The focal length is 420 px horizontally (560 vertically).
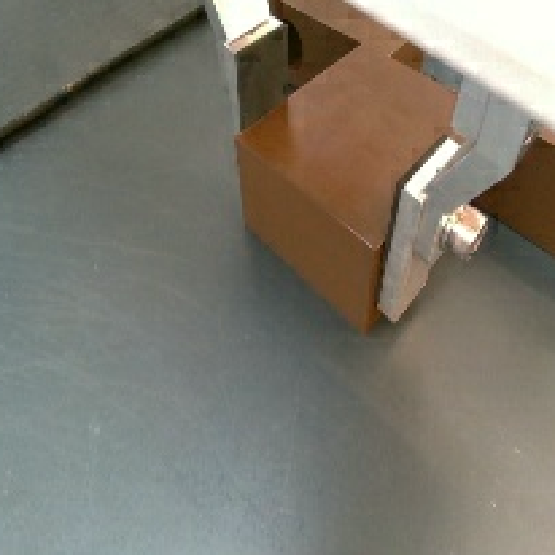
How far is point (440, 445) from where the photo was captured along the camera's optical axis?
11.6 centimetres

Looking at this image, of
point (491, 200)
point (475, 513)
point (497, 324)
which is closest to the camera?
point (475, 513)

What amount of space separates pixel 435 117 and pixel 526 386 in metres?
0.083

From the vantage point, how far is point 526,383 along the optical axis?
12.4 centimetres

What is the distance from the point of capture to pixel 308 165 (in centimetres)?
14.9

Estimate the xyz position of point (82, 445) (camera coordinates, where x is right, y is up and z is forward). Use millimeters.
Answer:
(-56, -37, 122)

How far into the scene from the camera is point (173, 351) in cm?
13.8

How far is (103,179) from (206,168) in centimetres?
4.4

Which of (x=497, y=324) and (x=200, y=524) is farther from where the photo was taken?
(x=497, y=324)

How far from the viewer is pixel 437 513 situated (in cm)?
10.6

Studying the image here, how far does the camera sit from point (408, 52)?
201 millimetres

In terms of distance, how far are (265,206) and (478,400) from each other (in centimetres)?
9.0

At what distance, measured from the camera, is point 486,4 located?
0.063 metres

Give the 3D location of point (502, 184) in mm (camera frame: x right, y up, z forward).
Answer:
(92, 28, 168)

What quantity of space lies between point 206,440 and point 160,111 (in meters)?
0.140

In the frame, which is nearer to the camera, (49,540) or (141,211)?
(49,540)

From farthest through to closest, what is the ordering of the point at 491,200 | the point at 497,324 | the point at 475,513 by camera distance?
the point at 491,200 → the point at 497,324 → the point at 475,513

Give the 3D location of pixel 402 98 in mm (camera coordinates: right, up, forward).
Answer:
(51, 55, 171)

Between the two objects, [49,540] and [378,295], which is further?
[378,295]

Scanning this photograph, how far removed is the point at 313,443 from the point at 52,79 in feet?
0.612

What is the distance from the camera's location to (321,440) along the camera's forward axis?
119mm

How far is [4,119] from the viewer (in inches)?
7.89

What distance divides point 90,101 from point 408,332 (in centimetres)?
18.2
